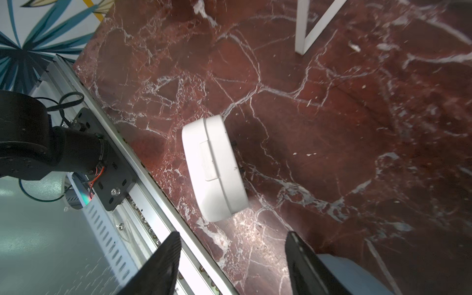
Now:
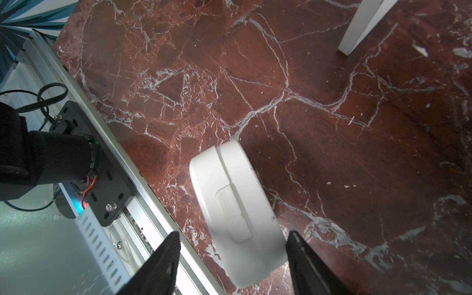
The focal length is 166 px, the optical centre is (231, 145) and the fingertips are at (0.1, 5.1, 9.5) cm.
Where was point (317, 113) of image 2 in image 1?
[283, 99]
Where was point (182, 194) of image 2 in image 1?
[177, 176]
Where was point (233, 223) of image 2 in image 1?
[206, 167]
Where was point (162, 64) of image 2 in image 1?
[162, 72]
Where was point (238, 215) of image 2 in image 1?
[210, 161]
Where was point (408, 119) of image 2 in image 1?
[350, 98]
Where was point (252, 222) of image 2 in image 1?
[219, 168]
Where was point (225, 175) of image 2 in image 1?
[205, 135]
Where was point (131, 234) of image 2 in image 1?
[132, 217]
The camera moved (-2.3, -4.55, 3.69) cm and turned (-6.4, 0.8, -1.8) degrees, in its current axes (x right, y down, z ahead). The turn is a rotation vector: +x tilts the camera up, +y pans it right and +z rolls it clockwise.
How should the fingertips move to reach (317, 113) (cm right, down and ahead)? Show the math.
Match in image 1: (283, 99)
Lens distortion: small
Without the rotation = (283, 99) rotated by (6.4, -0.8, 1.8) degrees = (284, 80)
Parallax in x = 284 - 317 = -33 px
Pixels from centre = 284 - 231 = 53 px
Depth = (focal length · move right - pixels from centre · move ahead) / parallax = (166 · (-2.3) - 53 · 3.69) / (-33) = (-381.8 - 195.57) / (-33) = -577.37 / (-33) = 17.5 cm
Right of the camera ≈ 9.1 cm
Down from the camera ≈ -3.2 cm
From the fingertips = (right, down, depth) - fingertips = (9.1, -3.2, 17.5) - (0.1, 5.1, 9.5) = (9.0, -8.3, 8.0) cm
Between the fingers? no
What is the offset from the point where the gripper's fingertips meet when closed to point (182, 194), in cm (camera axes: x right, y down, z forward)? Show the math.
Match in image 1: (177, 176)
Lens distortion: small
Without the rotation = (177, 176) rotated by (6.4, -0.8, 1.8) degrees = (175, 156)
Parallax in y = 156 - 194 = -38 px
Pixels from centre = 156 - 145 = 11 px
Depth = (focal length · move down - pixels from centre · move ahead) / parallax = (166 · (-4.55) - 11 · 3.69) / (-38) = (-755.3 - 40.59) / (-38) = -795.89 / (-38) = 20.9 cm
Right of the camera ≈ -6.2 cm
Down from the camera ≈ 5.8 cm
From the fingertips = (right, down, depth) - fingertips = (-6.2, 5.8, 20.9) - (0.1, 5.1, 9.5) = (-6.3, 0.7, 11.4) cm
Between the fingers? no
